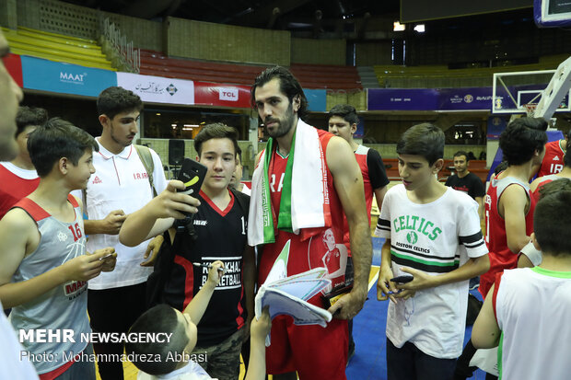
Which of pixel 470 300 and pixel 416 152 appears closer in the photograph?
pixel 416 152

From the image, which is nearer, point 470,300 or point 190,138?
point 470,300

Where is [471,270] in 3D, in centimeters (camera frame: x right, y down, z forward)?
(95, 41, 187)

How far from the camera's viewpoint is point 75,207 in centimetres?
183

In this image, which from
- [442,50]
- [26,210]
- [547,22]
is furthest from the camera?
[442,50]

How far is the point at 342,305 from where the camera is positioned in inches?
70.2

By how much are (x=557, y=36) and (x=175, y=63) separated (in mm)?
19770

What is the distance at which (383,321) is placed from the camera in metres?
4.05

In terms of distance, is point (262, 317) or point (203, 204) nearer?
point (262, 317)

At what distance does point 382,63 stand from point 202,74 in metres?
11.7

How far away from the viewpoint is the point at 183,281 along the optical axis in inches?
69.7

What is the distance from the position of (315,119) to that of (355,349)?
17.5 meters

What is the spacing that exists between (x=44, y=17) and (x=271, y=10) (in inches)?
458

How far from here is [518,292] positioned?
1.29m

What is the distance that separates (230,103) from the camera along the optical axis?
15.1 metres

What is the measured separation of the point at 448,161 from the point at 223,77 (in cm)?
1159

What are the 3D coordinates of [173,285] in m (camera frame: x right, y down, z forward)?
(-0.54, 0.46, 1.78)

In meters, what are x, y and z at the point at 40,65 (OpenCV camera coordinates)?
(-6.78, -3.43, 10.13)

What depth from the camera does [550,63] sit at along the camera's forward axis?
18.5m

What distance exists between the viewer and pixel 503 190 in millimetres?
2328

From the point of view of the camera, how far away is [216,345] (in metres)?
1.76

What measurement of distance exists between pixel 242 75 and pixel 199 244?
667 inches

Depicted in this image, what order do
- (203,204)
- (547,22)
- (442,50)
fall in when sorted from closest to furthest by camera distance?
(203,204)
(547,22)
(442,50)
